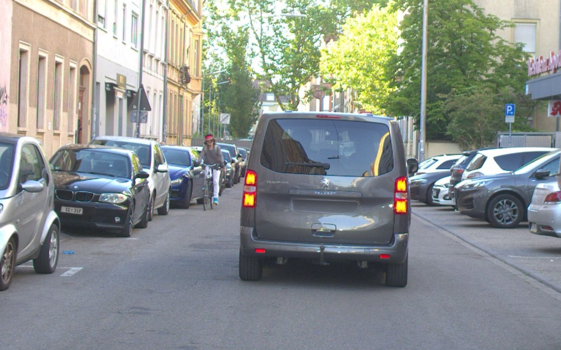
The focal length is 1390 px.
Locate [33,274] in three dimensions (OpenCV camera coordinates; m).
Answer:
(-2.70, 1.08, 15.35)

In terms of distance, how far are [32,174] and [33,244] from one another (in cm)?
102

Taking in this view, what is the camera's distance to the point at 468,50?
59.6 meters

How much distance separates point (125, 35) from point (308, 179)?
108ft

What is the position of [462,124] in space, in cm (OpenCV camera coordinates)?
(662, -183, 5063)

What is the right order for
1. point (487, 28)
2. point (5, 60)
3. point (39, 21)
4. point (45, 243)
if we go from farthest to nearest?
point (487, 28)
point (39, 21)
point (5, 60)
point (45, 243)

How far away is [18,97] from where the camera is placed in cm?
3001

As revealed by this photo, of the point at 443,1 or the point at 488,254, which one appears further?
the point at 443,1

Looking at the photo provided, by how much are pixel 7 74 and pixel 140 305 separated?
56.6 ft

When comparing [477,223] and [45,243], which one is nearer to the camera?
[45,243]

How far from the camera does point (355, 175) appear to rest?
14419 mm

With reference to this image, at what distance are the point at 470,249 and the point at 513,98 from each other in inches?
1588

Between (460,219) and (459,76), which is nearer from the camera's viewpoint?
(460,219)

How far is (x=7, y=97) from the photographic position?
29202 millimetres

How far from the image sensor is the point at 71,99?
121 ft

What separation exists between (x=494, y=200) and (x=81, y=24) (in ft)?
47.3

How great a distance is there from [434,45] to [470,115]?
33.9ft

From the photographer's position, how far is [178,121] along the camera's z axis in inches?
2555

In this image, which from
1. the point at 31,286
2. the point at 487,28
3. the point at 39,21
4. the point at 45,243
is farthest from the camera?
the point at 487,28

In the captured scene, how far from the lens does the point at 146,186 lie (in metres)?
22.5

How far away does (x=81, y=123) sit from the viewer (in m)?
38.8

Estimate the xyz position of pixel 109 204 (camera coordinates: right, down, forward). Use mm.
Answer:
(-2654, 458, 21669)

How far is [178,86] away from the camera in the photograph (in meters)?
64.7
